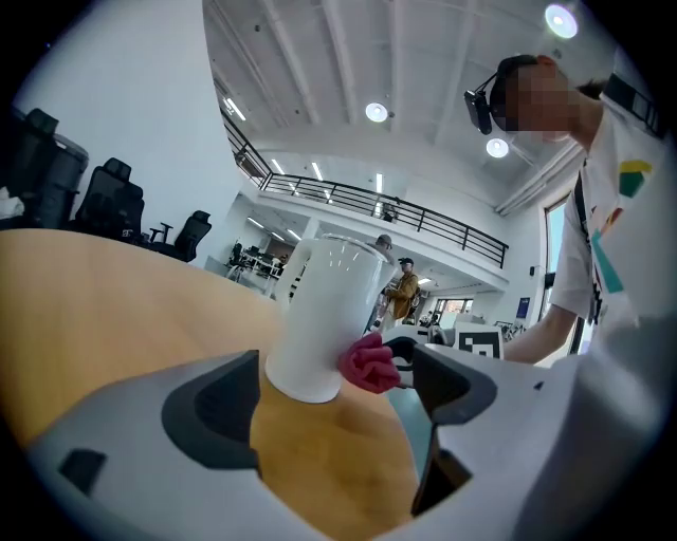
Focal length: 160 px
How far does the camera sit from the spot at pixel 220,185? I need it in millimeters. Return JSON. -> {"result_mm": 2268}
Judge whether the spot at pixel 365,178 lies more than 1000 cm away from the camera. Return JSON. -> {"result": false}
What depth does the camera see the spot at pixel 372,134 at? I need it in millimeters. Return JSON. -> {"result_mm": 4437}
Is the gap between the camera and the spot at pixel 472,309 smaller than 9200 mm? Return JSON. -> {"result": true}
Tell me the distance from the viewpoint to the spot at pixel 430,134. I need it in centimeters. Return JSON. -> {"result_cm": 376}
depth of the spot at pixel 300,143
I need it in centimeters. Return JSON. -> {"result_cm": 509}
